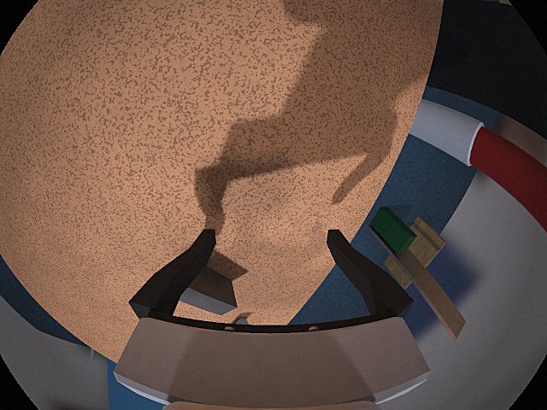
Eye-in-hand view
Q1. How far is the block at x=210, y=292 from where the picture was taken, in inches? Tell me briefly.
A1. Close to 6.2 inches.

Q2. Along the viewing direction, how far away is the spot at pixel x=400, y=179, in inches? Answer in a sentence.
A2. It's roughly 58.7 inches from the lens.

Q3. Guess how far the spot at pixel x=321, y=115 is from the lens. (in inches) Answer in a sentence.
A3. I'd say 5.0 inches.

